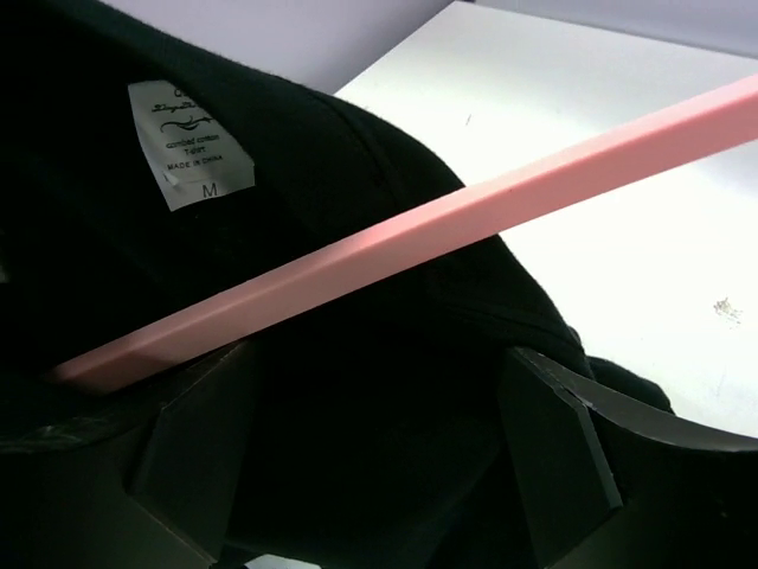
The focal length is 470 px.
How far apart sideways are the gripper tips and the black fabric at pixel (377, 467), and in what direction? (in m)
right: 0.001
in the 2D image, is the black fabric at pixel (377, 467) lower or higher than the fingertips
lower
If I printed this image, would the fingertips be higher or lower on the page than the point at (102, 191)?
lower
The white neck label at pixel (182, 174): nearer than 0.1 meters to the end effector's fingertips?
yes
